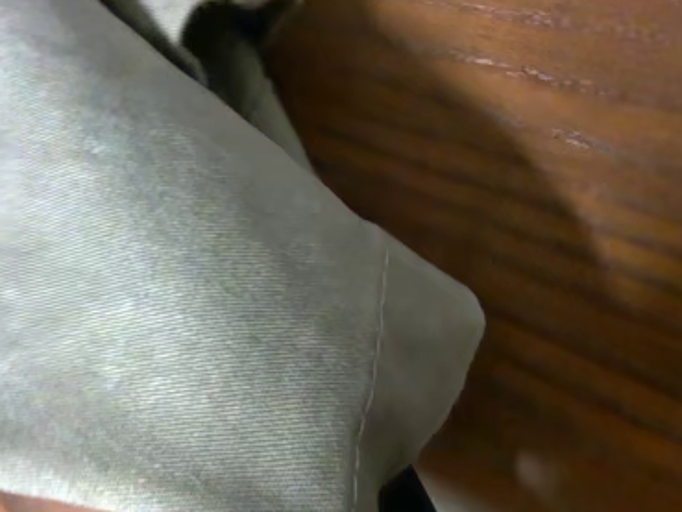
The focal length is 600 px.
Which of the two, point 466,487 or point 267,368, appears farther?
point 466,487

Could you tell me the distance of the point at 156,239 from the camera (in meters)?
0.09

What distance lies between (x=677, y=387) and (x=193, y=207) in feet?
0.26

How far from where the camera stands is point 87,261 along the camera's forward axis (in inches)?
3.59

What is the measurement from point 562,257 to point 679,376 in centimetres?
2.5

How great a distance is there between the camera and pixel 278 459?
0.250 ft

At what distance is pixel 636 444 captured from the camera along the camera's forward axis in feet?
0.30

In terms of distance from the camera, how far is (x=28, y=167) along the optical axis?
99 millimetres

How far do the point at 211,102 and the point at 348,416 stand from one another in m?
0.06

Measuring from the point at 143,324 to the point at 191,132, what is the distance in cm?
2.9

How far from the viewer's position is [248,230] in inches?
3.31

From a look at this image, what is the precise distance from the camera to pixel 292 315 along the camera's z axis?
3.14 inches

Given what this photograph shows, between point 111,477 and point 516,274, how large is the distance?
0.232 ft

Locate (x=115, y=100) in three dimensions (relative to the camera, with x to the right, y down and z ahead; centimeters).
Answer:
(-3.4, -2.4, 9.4)

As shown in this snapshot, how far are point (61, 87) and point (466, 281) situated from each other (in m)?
0.07

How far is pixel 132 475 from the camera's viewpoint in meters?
0.09

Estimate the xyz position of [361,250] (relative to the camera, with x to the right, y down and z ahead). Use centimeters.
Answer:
(0.3, -0.1, 8.7)

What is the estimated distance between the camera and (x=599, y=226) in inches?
3.74

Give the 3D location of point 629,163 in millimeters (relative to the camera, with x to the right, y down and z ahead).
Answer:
(46, -15, 94)

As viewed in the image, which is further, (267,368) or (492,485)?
(492,485)
